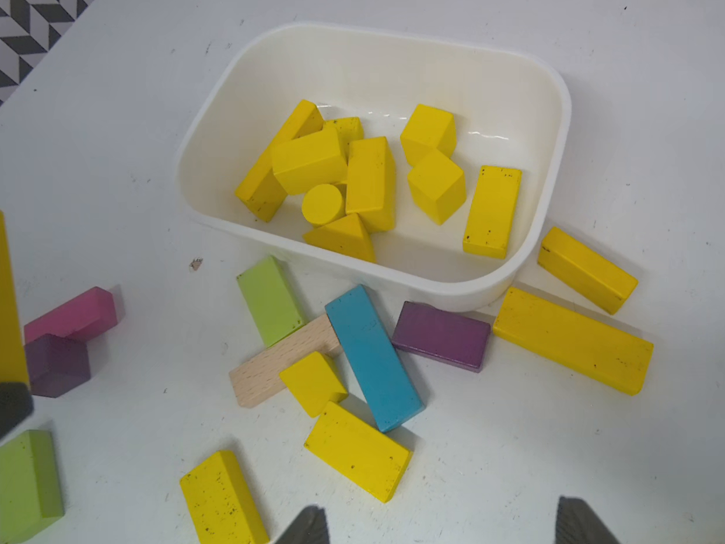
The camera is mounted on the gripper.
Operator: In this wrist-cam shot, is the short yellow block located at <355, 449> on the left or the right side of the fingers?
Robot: left
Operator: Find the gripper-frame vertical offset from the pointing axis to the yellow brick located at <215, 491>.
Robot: down: 0.121 metres
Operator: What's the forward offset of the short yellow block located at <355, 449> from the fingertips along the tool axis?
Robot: approximately 0.110 metres
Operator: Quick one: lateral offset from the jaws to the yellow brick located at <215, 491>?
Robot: left: 0.127 metres
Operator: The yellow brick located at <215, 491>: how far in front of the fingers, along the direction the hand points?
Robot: approximately 0.103 metres
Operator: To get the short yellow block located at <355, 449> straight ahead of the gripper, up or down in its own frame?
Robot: down
